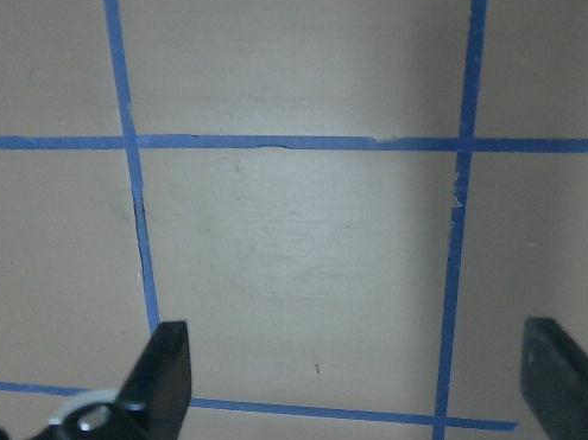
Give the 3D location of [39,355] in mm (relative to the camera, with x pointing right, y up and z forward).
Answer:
(-226, -120, 506)

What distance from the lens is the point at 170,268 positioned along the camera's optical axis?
1.455 feet

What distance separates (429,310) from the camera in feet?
1.366

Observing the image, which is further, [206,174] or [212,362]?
[212,362]

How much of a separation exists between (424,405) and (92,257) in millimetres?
294

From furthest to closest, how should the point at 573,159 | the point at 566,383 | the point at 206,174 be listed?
the point at 206,174
the point at 573,159
the point at 566,383

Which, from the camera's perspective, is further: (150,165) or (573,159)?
(150,165)

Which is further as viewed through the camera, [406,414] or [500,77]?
[406,414]

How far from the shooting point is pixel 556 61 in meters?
0.337

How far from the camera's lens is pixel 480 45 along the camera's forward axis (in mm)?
342

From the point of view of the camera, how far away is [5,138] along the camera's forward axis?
42.8cm

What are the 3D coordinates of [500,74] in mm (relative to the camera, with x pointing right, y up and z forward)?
(132, 93, 346)

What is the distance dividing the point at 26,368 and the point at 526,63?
48.5cm

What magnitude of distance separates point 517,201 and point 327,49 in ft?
0.542

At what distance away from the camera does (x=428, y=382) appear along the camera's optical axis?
44.3cm

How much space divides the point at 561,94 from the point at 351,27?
0.461 feet

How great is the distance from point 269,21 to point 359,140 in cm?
9.9

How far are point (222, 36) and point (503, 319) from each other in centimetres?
28.6

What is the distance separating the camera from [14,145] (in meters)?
0.429

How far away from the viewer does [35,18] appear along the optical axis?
387 millimetres

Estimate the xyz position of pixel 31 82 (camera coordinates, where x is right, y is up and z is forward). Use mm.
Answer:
(-190, 100, 406)

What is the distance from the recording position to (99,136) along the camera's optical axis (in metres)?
0.413

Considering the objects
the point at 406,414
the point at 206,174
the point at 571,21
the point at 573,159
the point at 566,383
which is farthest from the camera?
the point at 406,414
